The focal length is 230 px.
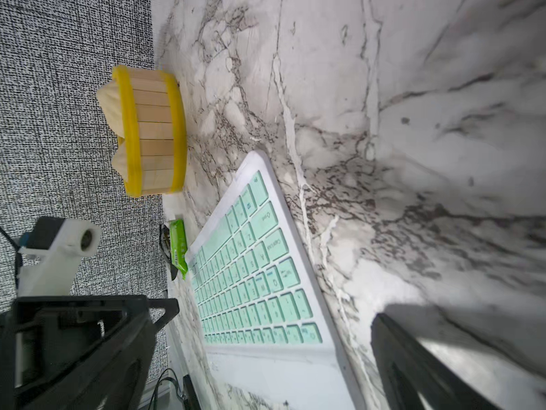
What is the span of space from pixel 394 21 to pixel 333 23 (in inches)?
0.97

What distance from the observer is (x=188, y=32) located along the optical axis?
0.219 meters

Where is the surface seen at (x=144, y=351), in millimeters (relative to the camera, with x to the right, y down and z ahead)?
(-49, 52, 86)

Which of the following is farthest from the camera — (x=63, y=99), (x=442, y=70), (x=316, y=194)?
(x=63, y=99)

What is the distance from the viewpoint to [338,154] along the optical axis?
0.091 meters

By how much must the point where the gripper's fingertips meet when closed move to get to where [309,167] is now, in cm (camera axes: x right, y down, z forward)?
(1.8, -6.5, 0.9)

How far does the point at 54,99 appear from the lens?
0.387 m

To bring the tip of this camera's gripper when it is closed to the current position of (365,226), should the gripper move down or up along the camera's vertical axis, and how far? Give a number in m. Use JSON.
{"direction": "up", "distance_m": 0.042}

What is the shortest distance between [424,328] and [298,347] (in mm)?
74

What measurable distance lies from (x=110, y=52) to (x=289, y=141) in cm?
47.4

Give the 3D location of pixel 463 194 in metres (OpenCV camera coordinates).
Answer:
(0.050, -0.003, 0.061)

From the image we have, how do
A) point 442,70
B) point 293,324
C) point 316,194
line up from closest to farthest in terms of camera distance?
1. point 442,70
2. point 316,194
3. point 293,324

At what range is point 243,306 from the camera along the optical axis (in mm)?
183

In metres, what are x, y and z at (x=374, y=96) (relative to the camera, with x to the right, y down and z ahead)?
(0.034, -0.034, 0.076)

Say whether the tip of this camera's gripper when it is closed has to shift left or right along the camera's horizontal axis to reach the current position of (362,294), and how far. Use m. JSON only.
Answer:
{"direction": "right", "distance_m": 0.036}

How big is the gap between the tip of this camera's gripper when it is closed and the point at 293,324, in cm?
3.6

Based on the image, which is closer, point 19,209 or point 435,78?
point 435,78

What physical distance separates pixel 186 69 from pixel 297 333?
24.3cm

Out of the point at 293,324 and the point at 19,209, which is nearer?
the point at 293,324

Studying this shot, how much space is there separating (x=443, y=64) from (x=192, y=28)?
0.755 ft

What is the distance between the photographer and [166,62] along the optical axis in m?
0.289

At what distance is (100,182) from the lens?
46.2 centimetres

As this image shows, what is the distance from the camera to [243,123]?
0.153 meters

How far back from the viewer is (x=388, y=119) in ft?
0.242

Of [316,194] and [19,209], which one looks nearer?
[316,194]

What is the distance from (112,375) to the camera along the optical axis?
70 mm
